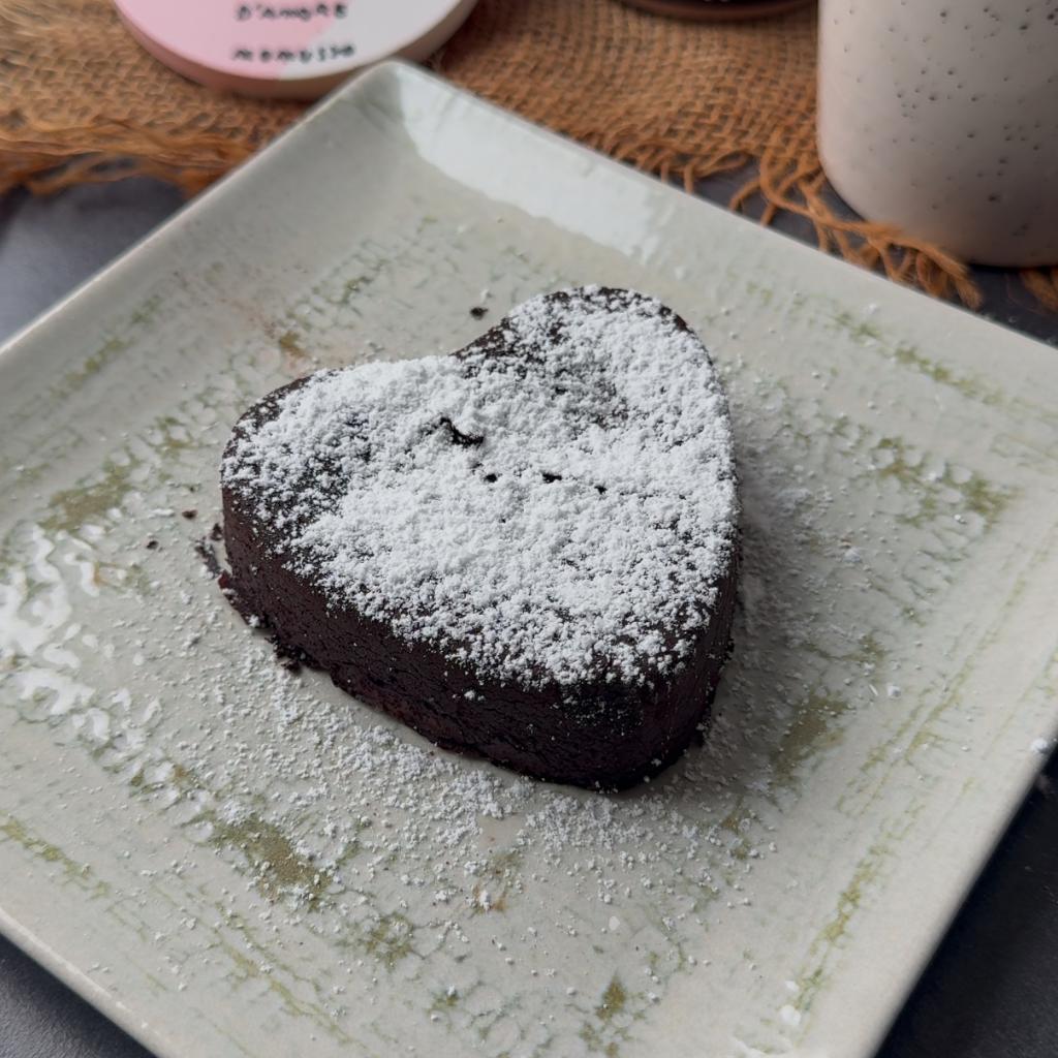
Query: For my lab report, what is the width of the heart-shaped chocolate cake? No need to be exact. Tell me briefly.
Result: Somewhere near 93 mm.
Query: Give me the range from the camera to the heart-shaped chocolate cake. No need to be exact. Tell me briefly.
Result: 336 mm, roughly.
